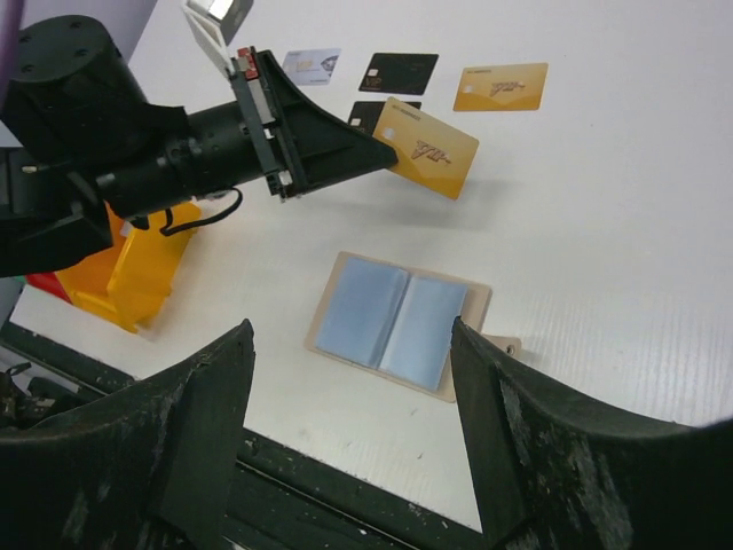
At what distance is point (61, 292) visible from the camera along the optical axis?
1.910 ft

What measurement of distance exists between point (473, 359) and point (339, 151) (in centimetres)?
25.1

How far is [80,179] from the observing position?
0.920 feet

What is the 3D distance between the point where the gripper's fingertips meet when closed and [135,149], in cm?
21.0

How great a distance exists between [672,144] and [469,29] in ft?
0.811

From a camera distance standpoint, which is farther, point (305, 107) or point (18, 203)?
point (305, 107)

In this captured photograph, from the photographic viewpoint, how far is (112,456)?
6.7 cm

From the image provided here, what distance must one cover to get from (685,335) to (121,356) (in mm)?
586

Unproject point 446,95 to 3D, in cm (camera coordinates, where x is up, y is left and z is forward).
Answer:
(19.2, -8.1, 47.2)

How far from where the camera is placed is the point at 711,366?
0.311 metres

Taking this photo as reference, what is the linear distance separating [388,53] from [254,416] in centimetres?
43.2

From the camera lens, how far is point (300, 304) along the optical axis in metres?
0.467

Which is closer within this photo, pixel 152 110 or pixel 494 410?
pixel 494 410

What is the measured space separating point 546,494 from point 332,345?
0.371m

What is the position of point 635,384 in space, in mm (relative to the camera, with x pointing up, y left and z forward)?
(-78, -194, 326)

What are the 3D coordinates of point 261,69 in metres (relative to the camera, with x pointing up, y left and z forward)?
(0.138, 0.072, 0.297)

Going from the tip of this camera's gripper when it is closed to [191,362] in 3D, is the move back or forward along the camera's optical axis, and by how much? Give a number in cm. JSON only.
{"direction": "back", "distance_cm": 3.9}

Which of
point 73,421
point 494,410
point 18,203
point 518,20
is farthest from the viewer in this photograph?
point 518,20

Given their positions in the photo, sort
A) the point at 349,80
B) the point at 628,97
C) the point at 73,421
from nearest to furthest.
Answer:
the point at 73,421, the point at 628,97, the point at 349,80

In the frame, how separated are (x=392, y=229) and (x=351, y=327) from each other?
105 mm

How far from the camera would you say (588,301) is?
1.167ft

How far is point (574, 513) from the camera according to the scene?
6.3 cm

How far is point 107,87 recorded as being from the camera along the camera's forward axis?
9.47 inches

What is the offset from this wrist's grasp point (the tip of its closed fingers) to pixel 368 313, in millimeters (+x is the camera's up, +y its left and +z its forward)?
(-14, -5, 278)

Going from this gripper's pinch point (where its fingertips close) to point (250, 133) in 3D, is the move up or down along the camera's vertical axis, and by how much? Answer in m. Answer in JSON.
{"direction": "up", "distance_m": 0.114}

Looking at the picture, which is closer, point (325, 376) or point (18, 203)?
point (18, 203)

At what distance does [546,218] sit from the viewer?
38.9cm
